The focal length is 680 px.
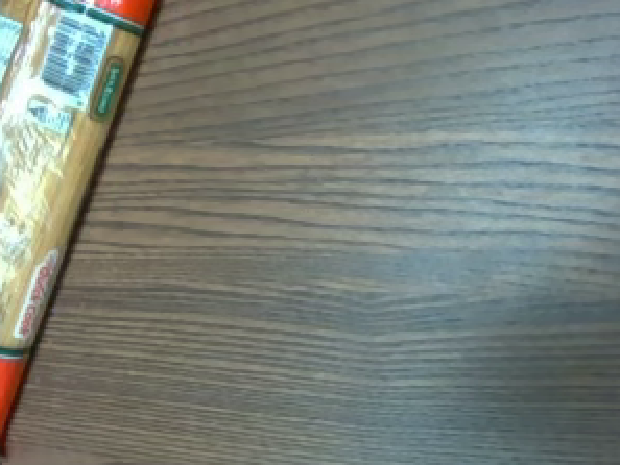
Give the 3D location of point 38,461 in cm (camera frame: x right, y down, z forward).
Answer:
(-14.9, 12.6, 37.4)

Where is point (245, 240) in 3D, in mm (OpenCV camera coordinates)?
(-32, 4, 334)

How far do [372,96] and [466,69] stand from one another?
4.4 cm

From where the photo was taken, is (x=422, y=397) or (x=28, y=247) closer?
(x=422, y=397)

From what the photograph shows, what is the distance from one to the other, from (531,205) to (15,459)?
307 mm

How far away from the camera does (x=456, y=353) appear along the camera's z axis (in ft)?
0.985

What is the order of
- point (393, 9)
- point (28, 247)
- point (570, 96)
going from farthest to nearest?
point (28, 247), point (393, 9), point (570, 96)

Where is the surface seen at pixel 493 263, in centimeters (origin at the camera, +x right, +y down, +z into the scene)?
(8.0, 1.4, 29.6)

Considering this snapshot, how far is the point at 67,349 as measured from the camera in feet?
1.209

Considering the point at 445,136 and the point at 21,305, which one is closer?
the point at 445,136

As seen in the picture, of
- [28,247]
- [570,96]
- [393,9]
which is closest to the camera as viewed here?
[570,96]

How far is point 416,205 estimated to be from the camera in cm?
30.7

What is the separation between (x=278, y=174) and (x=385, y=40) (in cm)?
8.0

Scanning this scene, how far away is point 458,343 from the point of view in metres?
0.300

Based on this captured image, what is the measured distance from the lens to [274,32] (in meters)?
0.330

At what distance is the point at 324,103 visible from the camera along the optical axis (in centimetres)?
32.1

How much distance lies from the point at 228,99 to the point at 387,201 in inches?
3.79

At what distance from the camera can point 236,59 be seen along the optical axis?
337 millimetres

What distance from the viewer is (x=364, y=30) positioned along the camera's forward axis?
1.035 ft

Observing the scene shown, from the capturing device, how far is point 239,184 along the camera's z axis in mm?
336

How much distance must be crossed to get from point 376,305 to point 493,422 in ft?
0.235

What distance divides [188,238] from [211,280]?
0.025 m

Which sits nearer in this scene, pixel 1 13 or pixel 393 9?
pixel 393 9
